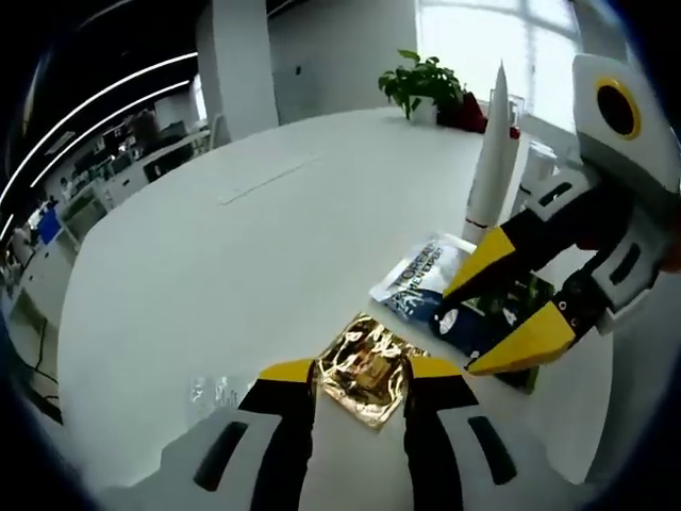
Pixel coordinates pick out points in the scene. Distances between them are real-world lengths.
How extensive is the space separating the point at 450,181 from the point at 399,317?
0.938ft

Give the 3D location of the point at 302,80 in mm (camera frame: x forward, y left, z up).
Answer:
(2444, 604, 2472)

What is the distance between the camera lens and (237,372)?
0.445ft

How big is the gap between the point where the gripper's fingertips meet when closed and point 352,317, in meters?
0.05

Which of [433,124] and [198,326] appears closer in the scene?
[198,326]

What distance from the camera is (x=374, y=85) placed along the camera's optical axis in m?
2.09

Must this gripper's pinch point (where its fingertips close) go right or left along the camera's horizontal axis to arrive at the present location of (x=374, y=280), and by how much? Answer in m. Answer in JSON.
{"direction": "right", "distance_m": 0.027}

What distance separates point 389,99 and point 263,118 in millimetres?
2209

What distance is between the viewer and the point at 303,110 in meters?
2.77

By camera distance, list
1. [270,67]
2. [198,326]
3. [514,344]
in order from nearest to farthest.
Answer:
[514,344] < [198,326] < [270,67]

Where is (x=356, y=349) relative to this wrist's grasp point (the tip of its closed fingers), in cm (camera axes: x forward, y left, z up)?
(2.4, -1.1, -1.6)

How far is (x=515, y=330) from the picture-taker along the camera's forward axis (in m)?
0.07

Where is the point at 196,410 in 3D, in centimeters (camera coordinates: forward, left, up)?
(10.8, 10.9, -11.3)

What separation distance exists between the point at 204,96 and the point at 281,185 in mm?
2952

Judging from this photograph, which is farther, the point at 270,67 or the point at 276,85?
the point at 276,85

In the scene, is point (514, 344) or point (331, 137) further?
point (331, 137)

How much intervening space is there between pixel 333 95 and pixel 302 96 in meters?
0.54

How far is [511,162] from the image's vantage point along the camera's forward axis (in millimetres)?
162

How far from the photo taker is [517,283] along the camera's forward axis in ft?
0.56

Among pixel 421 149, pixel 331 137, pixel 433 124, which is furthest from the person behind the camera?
pixel 433 124

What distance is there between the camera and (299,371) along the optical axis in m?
0.08

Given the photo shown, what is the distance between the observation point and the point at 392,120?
84.8 centimetres

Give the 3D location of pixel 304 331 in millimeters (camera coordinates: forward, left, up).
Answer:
(162, 31, -57)

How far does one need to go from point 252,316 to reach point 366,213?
0.18 meters

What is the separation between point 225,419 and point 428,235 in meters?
0.24

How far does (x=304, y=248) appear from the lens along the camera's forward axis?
0.23m

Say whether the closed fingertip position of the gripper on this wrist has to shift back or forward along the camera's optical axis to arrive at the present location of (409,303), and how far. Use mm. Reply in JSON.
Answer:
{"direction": "forward", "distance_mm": 47}
